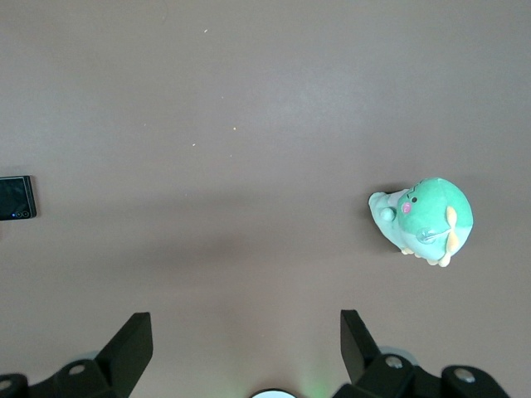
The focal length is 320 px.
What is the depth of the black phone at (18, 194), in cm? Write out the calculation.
True span ≈ 8.4 cm
Opposite edges: (18, 176), (18, 219)
Span in the image = 219 - 176 = 43 px
Distance from the camera = focal length * true span / span in the image = 320 * 8.4 / 43 = 62.5 cm
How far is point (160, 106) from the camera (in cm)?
59.4
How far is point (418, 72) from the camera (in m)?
0.582
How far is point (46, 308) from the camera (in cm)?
67.0
